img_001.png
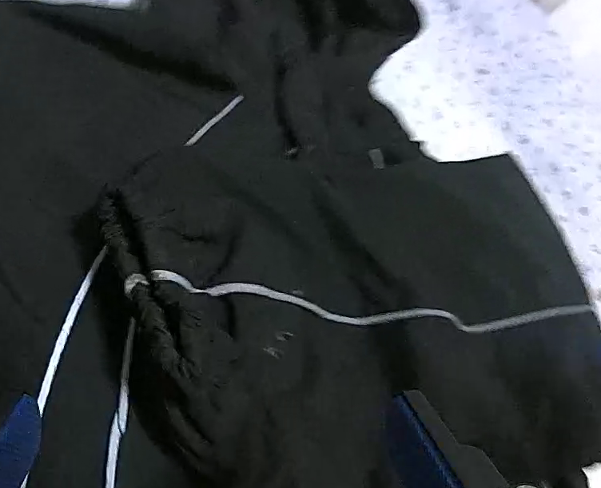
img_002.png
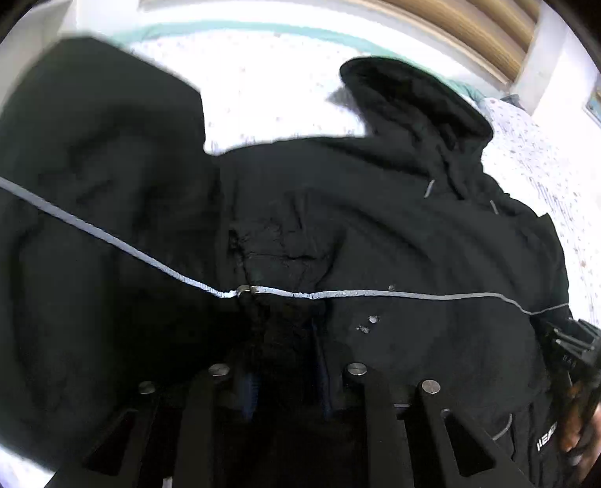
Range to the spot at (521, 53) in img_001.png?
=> 759 millimeters
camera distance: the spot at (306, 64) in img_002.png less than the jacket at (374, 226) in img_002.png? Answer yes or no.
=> no
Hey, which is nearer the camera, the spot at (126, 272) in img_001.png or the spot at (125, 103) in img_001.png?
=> the spot at (126, 272) in img_001.png
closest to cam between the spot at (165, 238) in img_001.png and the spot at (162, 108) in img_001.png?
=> the spot at (165, 238) in img_001.png
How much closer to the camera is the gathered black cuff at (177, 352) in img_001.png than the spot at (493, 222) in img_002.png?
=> 59 millimeters
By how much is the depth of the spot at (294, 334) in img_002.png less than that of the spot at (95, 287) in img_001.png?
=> 28 millimeters
